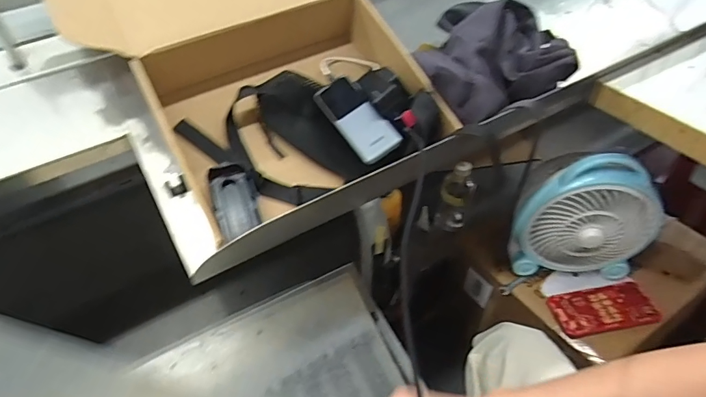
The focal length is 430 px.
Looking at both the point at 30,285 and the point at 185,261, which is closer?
the point at 185,261

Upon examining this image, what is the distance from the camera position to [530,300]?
0.809 metres

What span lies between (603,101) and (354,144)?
353 mm

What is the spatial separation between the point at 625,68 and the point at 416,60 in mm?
305

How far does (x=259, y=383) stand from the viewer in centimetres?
58.1

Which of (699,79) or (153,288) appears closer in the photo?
(699,79)

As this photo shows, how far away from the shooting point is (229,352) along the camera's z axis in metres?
0.589

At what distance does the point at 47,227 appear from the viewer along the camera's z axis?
1206 mm

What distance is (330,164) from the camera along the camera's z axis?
573 mm

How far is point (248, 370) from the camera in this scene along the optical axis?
585 millimetres

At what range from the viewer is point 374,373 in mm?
616

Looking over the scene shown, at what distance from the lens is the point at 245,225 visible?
0.520 metres

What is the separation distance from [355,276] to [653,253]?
0.594 metres

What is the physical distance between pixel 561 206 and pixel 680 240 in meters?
0.408

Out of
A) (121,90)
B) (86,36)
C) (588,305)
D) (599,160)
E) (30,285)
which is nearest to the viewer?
(86,36)

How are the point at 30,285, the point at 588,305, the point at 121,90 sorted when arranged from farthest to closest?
1. the point at 30,285
2. the point at 588,305
3. the point at 121,90

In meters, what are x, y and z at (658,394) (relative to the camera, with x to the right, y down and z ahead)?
(0.227, 0.146, 0.337)

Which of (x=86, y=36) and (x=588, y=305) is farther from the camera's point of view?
(x=588, y=305)

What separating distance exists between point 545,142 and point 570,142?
0.069m

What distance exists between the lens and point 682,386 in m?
0.332

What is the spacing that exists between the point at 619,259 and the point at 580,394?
0.528m

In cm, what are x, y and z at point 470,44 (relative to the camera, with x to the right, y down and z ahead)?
(16.0, -21.2, 60.6)

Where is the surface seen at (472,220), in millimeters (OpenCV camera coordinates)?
(286, 53, 1065)
